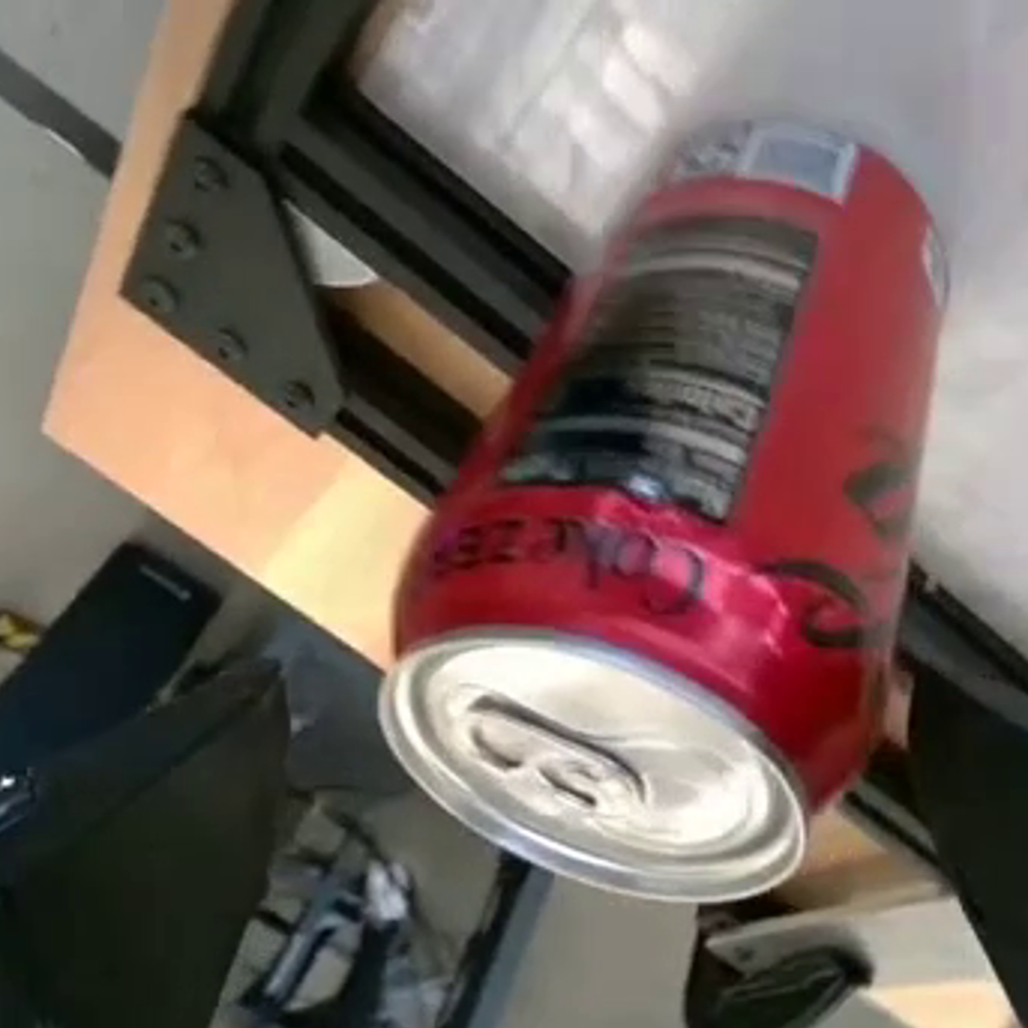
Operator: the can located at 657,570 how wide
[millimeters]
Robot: About 57mm.
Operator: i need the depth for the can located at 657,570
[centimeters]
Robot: That's 10.1cm.
